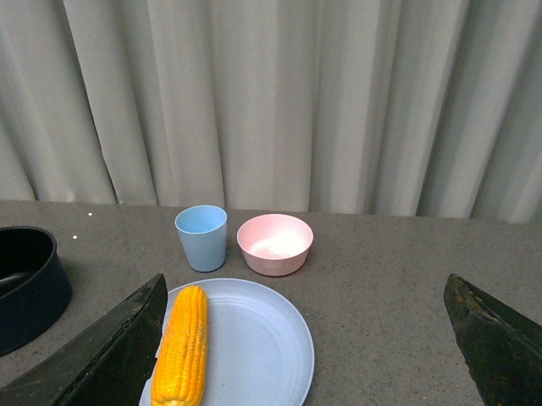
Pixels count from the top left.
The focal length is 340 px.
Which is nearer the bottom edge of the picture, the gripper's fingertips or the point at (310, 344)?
The point at (310, 344)
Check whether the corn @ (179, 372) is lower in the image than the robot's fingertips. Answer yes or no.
Yes
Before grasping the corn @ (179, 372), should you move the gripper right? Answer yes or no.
No
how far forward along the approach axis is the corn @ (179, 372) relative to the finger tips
4.9 inches
